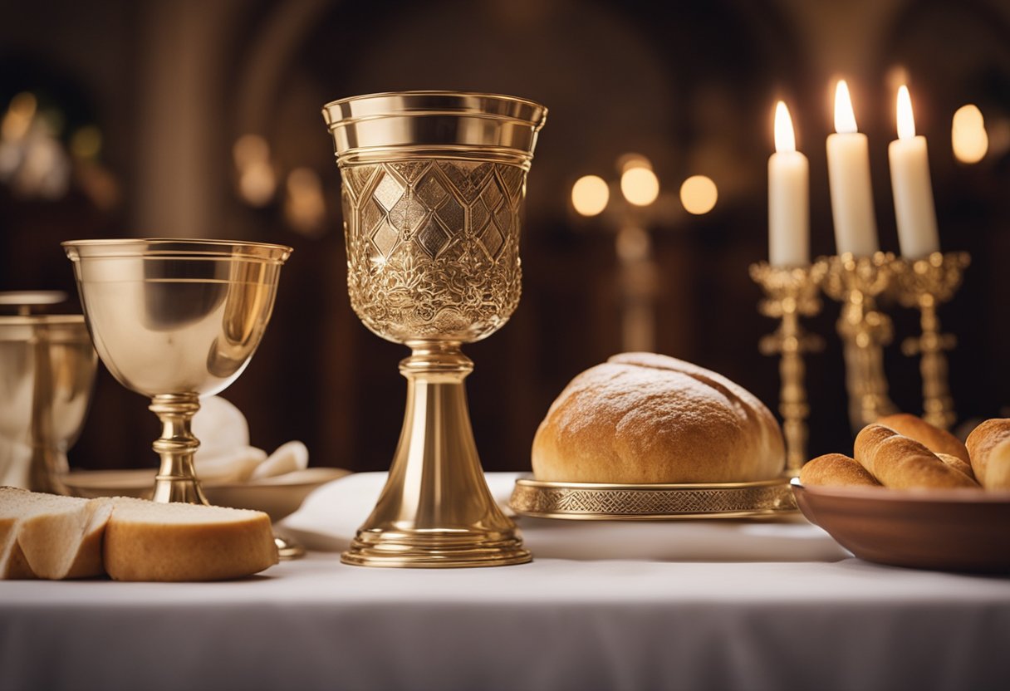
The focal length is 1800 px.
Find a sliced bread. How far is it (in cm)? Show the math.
Pixel: (185, 541)
Endpoints: (106, 540), (276, 546)
Size in pixels = √((276 - 106)² + (546 - 540)²) = 170 px
Actual size ≈ 8.4 cm
Distance from the camera = focal length · actual size / size in pixels = 1800 · 8.4 / 170 = 88.9 cm
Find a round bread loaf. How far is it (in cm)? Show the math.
Pixel: (655, 428)
Endpoints: (541, 423), (781, 432)
Size in pixels = √((781 - 541)² + (432 - 423)²) = 240 px
Actual size ≈ 13.1 cm
Distance from the camera = focal length · actual size / size in pixels = 1800 · 13.1 / 240 = 98.2 cm
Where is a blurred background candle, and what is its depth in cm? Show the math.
Pixel: (850, 181)
Endpoints: (841, 80), (857, 256)
Size in pixels = √((857 - 841)² + (256 - 80)²) = 177 px
Actual size ≈ 13.3 cm
Distance from the camera = focal length · actual size / size in pixels = 1800 · 13.3 / 177 = 135.3 cm
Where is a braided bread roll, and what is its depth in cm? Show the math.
Pixel: (904, 461)
Endpoints: (855, 442), (977, 486)
Size in pixels = √((977 - 855)² + (486 - 442)²) = 130 px
Actual size ≈ 6.3 cm
Distance from the camera = focal length · actual size / size in pixels = 1800 · 6.3 / 130 = 87.2 cm
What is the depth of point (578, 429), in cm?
97.9
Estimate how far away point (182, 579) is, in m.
0.884
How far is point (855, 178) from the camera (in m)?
1.355
